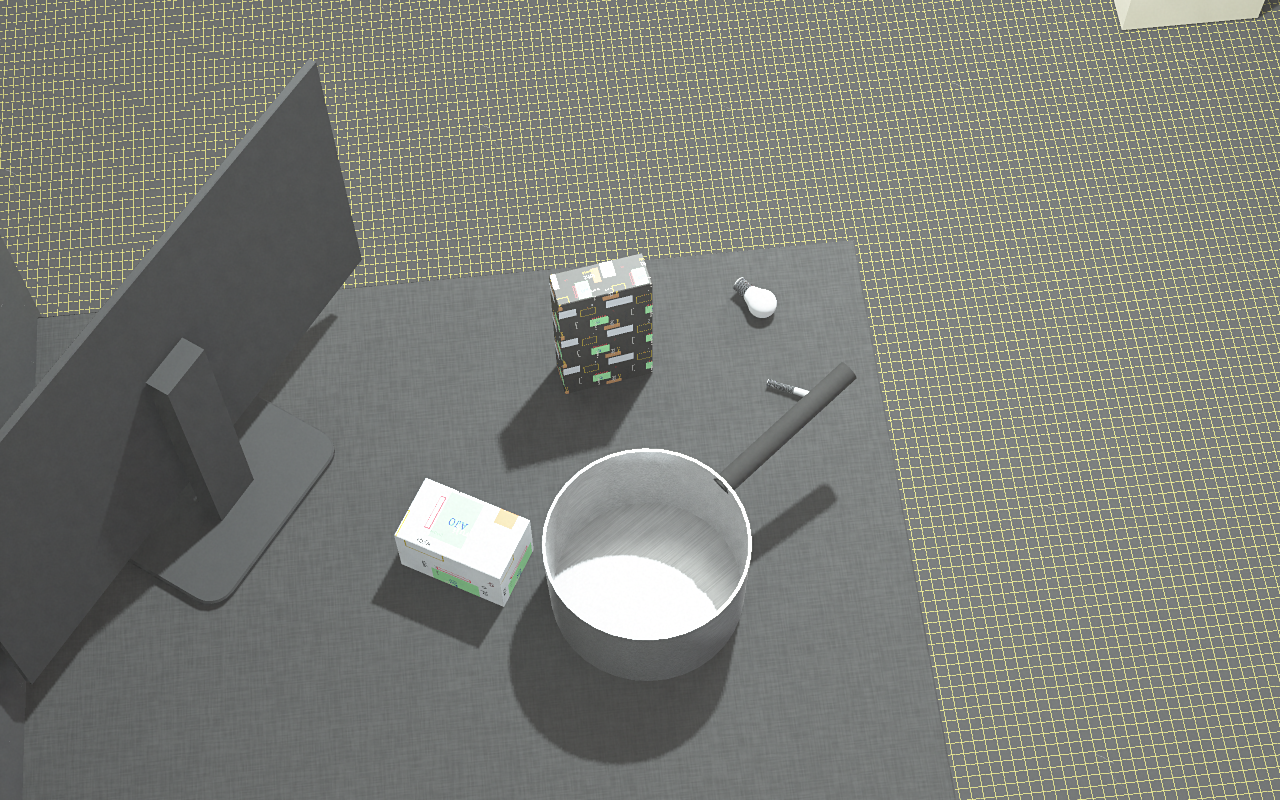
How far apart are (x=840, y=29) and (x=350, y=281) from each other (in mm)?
903

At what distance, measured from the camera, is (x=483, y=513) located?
209.1cm

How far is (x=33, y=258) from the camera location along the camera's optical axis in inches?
128.57

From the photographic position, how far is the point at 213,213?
189.2 centimetres

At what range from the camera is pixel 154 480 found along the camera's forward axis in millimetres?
2037

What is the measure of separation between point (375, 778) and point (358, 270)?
134.8 centimetres

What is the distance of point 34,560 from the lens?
6.228ft

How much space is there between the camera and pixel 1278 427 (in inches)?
122.49

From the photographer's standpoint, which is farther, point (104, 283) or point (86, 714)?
point (104, 283)

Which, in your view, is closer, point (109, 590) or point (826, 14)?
point (109, 590)

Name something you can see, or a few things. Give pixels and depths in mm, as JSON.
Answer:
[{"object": "monitor", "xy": [178, 392], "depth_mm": 1935}]

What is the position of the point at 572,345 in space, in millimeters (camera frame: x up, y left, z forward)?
(55, 68, 2148)

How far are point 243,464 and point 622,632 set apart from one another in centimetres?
41.7

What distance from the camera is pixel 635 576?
6.991ft

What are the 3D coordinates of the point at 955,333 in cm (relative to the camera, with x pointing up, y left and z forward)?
(10.0, -47.3, 319.0)

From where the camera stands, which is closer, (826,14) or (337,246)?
(337,246)

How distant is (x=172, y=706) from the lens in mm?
2074

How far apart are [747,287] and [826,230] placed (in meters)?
1.04
